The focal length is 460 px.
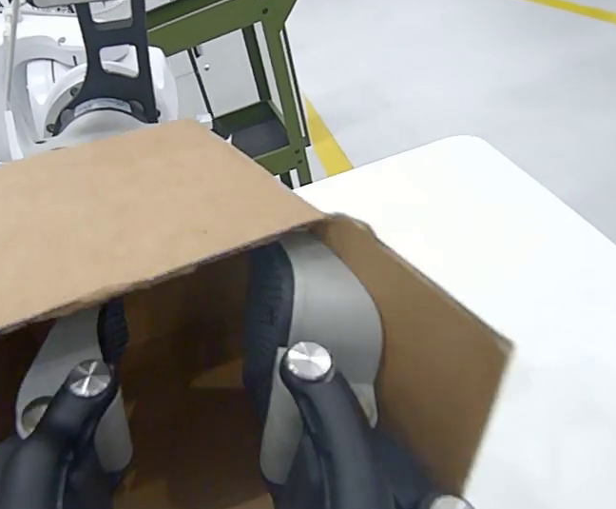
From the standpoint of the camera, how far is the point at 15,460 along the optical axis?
0.206 ft

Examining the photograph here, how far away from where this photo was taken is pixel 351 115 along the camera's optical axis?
1.895m

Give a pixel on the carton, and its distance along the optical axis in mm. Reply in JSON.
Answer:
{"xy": [116, 225], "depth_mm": 94}

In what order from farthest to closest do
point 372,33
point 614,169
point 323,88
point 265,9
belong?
point 372,33 > point 323,88 > point 614,169 > point 265,9

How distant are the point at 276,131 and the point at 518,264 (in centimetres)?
80.3

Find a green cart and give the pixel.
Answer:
(258, 52)

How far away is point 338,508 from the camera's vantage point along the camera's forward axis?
0.065 meters

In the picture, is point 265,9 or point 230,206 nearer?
point 230,206

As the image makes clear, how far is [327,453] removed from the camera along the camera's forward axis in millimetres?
72

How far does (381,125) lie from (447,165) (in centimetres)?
130.7

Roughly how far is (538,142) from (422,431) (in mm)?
1615

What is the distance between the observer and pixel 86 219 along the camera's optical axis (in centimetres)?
9.7

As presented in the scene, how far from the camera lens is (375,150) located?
166.4 centimetres

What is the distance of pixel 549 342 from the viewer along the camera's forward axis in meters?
0.352

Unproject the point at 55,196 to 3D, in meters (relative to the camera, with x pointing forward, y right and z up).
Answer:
(0.106, -0.064, 0.015)

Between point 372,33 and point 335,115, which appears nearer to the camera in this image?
point 335,115

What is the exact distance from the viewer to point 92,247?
0.289 ft

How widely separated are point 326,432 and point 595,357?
0.327 metres

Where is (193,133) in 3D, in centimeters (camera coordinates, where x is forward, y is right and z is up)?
(13.3, -3.5, 3.7)
